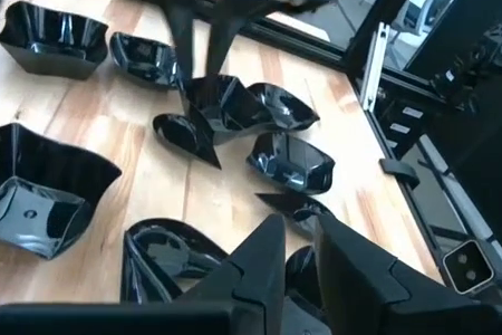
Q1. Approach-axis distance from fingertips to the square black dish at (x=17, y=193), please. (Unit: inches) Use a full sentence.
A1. The gripper's remaining advance to be level with the square black dish at (x=17, y=193) is 5 inches.

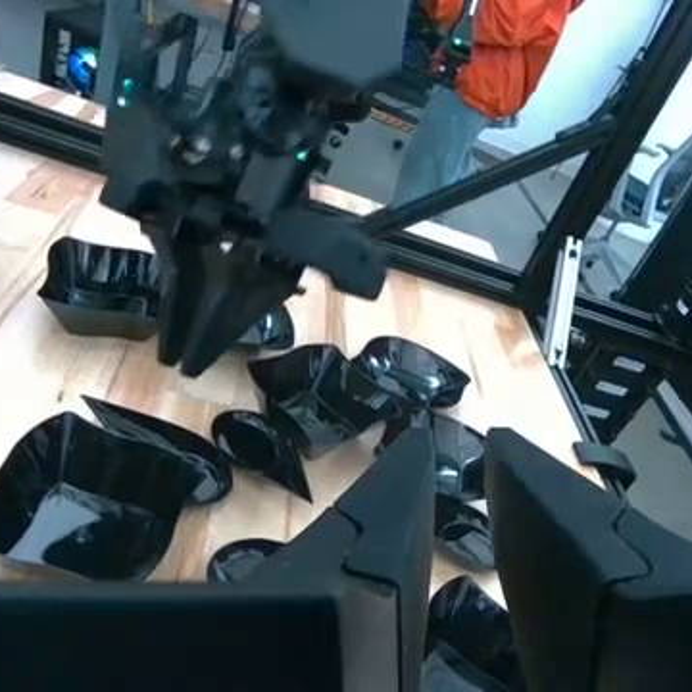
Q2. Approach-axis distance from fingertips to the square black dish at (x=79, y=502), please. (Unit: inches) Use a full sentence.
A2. The gripper's remaining advance to be level with the square black dish at (x=79, y=502) is 7 inches.

